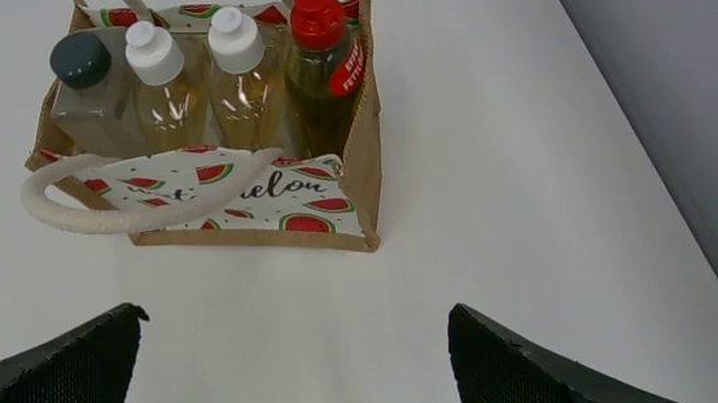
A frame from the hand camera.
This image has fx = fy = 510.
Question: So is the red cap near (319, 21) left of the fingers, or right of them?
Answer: Right.

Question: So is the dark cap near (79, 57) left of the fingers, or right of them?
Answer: Left.

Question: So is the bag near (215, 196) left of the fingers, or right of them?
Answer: Left.

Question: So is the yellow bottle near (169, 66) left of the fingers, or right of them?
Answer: Left.

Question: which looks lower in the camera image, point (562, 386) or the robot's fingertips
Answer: Point (562, 386).

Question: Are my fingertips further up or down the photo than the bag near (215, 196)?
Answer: Down.

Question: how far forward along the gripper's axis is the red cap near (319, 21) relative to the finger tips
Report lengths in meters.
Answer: 0.181 m.

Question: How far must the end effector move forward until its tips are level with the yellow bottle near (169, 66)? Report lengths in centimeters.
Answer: 20.3 cm.

